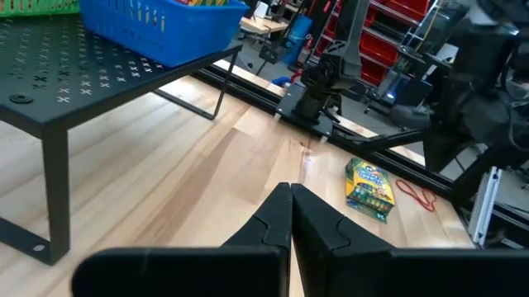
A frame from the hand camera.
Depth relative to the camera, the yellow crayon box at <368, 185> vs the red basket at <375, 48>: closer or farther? closer
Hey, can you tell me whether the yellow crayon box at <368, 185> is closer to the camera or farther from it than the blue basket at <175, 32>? farther
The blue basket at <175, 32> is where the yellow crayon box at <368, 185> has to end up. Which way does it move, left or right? left
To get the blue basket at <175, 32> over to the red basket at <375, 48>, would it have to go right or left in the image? right
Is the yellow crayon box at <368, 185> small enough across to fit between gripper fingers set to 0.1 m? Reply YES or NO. YES
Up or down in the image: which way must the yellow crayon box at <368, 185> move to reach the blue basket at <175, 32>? up
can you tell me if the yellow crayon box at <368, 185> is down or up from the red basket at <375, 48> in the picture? down
